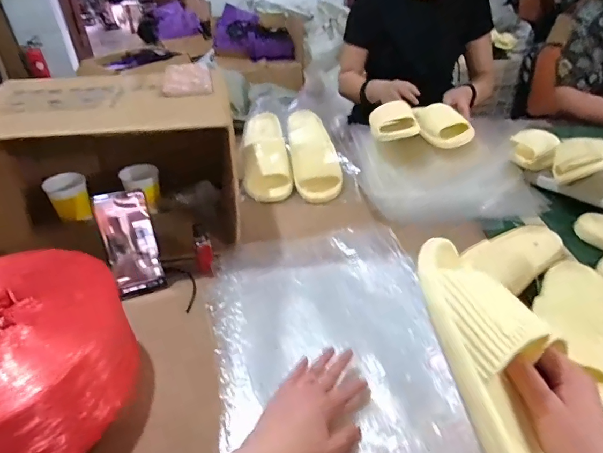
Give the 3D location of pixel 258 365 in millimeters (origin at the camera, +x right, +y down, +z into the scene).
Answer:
(-56, 181, 556)

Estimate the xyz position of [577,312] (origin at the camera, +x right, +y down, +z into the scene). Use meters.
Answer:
(0.375, 0.116, 0.572)

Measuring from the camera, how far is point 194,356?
581mm

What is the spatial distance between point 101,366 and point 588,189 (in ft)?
2.996

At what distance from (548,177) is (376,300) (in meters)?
0.529

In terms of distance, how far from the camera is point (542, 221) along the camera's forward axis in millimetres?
828

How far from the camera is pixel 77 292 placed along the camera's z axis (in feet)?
1.748

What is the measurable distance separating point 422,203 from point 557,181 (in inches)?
11.82

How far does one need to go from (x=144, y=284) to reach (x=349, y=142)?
0.688 meters

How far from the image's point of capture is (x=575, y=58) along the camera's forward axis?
1350 millimetres

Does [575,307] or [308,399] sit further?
[575,307]

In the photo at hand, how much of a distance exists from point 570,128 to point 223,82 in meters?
1.251

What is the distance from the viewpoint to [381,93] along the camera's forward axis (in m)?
1.198

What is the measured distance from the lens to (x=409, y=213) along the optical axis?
83.7 cm

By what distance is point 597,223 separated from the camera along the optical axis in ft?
2.592

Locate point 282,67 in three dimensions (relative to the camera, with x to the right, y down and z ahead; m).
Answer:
(-0.102, -0.882, 2.376)

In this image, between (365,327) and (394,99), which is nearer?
(365,327)

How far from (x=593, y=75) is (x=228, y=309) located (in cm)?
143.1

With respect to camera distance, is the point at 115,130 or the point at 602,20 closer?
the point at 115,130

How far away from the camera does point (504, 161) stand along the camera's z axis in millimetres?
895

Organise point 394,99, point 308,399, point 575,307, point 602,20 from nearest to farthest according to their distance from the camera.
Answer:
point 308,399 → point 575,307 → point 394,99 → point 602,20

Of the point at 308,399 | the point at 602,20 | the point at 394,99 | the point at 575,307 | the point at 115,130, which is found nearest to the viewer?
the point at 308,399

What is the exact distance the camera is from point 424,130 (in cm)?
105.1
